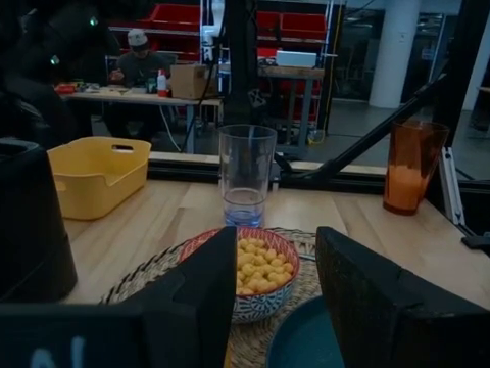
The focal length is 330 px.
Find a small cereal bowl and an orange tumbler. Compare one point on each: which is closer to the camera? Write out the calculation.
Small cereal bowl: pixel (252, 275), depth ≈ 30.4 cm
Orange tumbler: pixel (410, 166), depth ≈ 56.2 cm
Comparison: 30.4 < 56.2
Closer to the camera: small cereal bowl
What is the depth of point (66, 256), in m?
0.35
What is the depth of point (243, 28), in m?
0.55
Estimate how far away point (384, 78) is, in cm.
470.4
